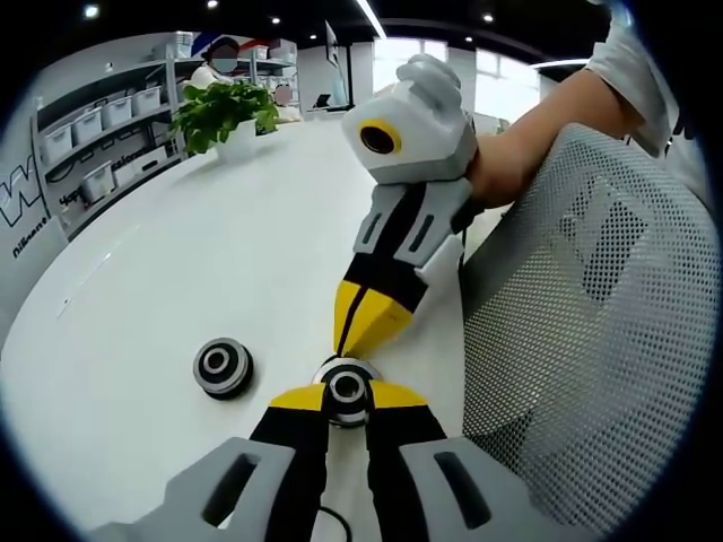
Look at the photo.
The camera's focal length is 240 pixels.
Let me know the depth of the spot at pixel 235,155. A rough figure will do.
24 inches.
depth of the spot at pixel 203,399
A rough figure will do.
5 inches.
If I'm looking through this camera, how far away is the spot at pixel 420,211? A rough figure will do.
5 inches.
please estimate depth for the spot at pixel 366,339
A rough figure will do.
6 inches.
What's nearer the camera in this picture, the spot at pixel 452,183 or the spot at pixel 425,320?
The spot at pixel 452,183.
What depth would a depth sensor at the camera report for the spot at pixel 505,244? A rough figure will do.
7 inches.
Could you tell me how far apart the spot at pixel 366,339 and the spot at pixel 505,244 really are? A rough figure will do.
6 inches.
